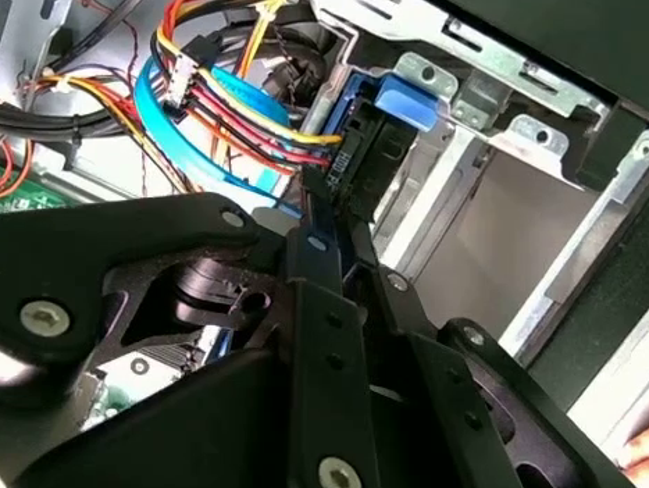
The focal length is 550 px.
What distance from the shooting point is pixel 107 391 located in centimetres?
33.7

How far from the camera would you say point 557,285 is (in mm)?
156

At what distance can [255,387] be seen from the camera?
0.08m

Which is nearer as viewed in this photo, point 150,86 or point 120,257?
point 120,257

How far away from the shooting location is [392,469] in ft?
0.26

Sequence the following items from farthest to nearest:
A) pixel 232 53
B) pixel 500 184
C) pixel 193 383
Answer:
1. pixel 500 184
2. pixel 232 53
3. pixel 193 383

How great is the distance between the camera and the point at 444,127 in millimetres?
158

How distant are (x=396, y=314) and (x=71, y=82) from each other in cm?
19.6

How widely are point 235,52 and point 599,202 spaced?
14.9cm

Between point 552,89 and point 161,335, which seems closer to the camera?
point 161,335

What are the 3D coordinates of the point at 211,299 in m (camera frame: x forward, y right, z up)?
(0.109, -0.022, -0.011)

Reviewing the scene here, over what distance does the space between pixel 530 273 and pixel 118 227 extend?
0.15m

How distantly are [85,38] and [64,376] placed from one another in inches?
10.48

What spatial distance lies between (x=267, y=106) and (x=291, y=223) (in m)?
0.08

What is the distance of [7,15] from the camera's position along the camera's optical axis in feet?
0.75

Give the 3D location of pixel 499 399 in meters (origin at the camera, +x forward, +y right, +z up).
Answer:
(0.109, 0.034, -0.030)

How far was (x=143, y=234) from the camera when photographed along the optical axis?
0.295 ft

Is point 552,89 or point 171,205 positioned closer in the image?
point 171,205

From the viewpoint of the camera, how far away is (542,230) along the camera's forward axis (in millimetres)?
201

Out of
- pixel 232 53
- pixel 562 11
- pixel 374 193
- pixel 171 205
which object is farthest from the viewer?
pixel 232 53

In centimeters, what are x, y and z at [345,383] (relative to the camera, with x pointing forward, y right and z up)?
(7.9, 0.3, -2.0)

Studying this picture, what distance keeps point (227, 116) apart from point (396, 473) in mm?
104

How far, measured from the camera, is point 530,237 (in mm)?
210
